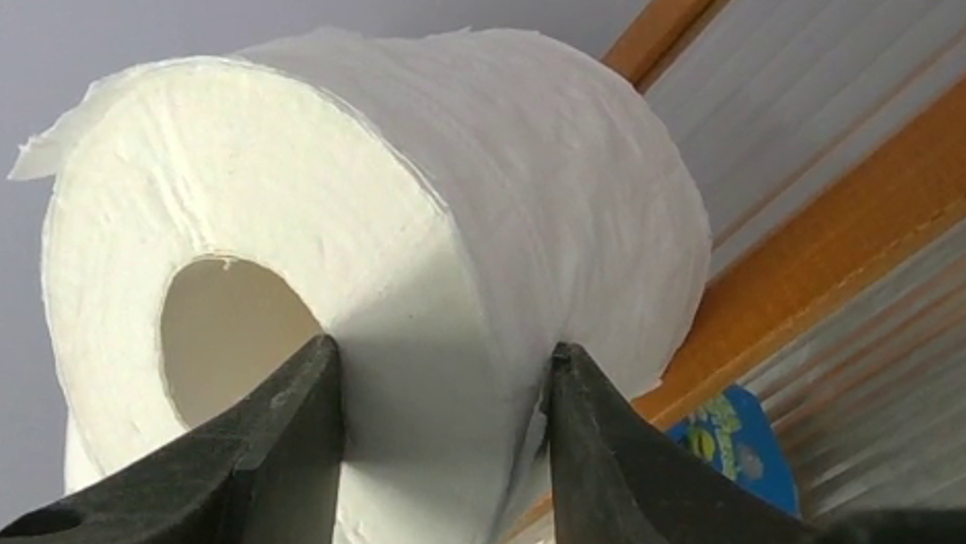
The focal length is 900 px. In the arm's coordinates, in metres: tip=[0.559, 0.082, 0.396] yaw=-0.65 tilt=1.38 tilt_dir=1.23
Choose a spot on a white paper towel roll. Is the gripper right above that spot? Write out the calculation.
White paper towel roll: at (419, 196)
Where the gripper would land: (447, 357)
Gap right in the picture ≈ 0.022 m, after correcting for the viewing angle (in raw pixels, the point is left of the landing spot)
Gap up in the picture ≈ 0.018 m
Picture right, in the arm's axes = (cos(yaw), sin(yaw)) = (cos(-0.65), sin(-0.65)) = (0.796, -0.605)
Picture up, in the arm's axes = (-sin(yaw), cos(yaw)) = (0.605, 0.796)
Move = gap right · picture right + gap up · picture up = 0.022 · (0.796, -0.605) + 0.018 · (0.605, 0.796) = (0.028, 0.001) m
Goal = tip + move = (0.559, 0.082) + (0.028, 0.001) = (0.587, 0.083) m
Length of the move = √(0.028² + 0.001²) = 0.028 m
Lined up (within 0.02 m)? 0.028 ≥ 0.02, so no
